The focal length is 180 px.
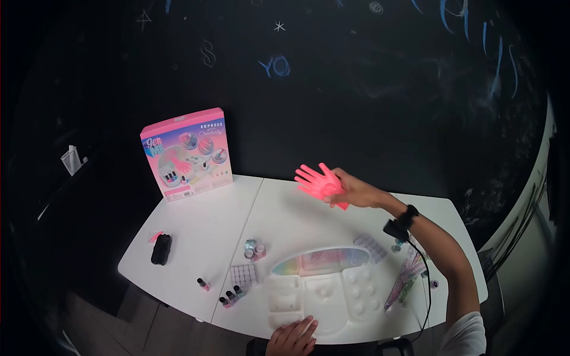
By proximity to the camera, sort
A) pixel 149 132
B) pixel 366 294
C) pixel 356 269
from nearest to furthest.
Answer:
1. pixel 366 294
2. pixel 356 269
3. pixel 149 132

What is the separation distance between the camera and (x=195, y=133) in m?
0.553

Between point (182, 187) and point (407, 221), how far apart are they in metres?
0.743

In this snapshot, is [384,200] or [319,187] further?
[319,187]

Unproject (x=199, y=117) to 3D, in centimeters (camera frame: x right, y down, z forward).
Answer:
(-27.8, -20.6, 54.0)

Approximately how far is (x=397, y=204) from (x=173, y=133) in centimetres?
67.1

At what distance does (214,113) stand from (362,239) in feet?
2.104

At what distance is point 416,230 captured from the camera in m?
0.293

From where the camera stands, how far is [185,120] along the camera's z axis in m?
0.523

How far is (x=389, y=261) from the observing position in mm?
449

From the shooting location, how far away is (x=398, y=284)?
0.387 m

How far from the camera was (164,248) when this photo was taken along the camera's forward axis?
1.487 feet

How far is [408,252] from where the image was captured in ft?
1.540

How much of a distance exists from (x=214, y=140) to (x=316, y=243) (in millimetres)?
482

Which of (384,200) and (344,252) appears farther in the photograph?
(344,252)

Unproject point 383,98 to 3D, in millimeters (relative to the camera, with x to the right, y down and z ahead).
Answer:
(328, -263, 487)

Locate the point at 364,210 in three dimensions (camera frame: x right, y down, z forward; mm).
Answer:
(296, 115, 614)

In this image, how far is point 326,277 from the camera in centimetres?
40.4

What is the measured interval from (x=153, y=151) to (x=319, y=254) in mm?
611

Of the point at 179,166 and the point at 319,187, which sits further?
the point at 179,166

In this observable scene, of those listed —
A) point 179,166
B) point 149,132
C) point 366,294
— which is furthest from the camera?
point 179,166

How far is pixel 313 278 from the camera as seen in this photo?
0.405 m

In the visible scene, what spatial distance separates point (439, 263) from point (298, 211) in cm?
46.9
